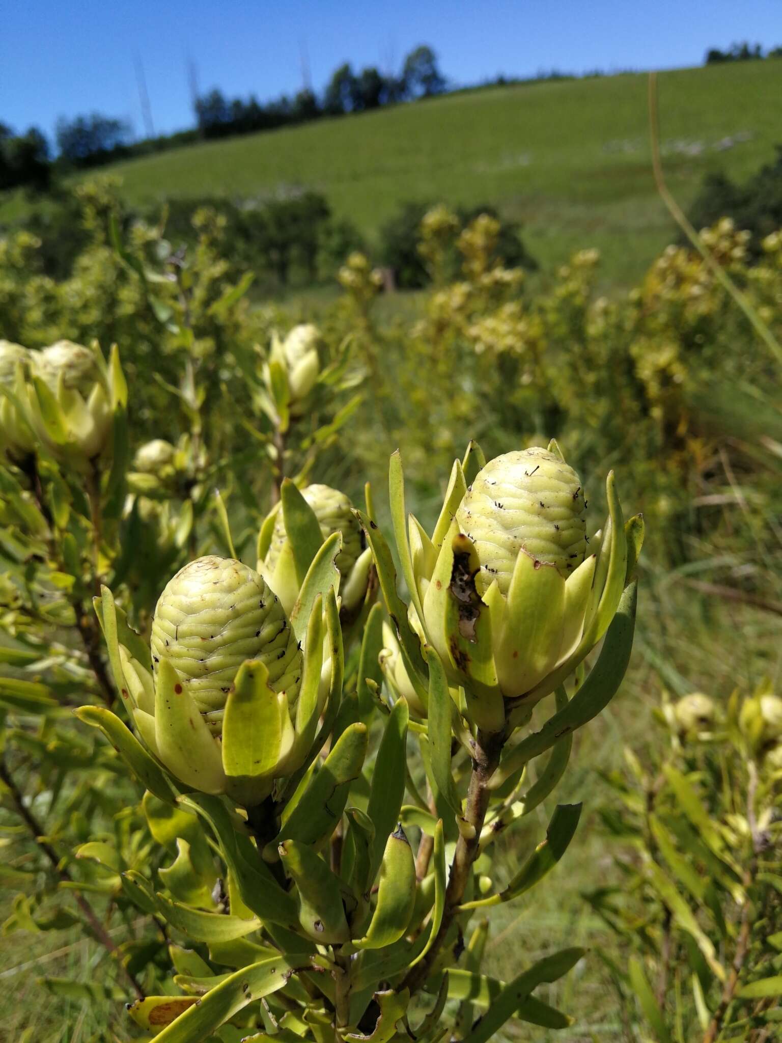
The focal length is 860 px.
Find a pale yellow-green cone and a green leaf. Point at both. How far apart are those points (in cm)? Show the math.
Pale yellow-green cone: at (516, 579), depth ≈ 16.9 cm
Green leaf: at (585, 694), depth ≈ 18.4 cm
Gap in the image plane ≈ 3.1 cm
Depth gap = 18.4 − 16.9 = 1.5 cm
Distance = √(gap in the image plane² + depth gap²) = √(3.1² + 1.5²) = 3.4 cm
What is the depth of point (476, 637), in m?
0.171
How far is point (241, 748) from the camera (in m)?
0.171
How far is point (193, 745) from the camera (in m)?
0.174
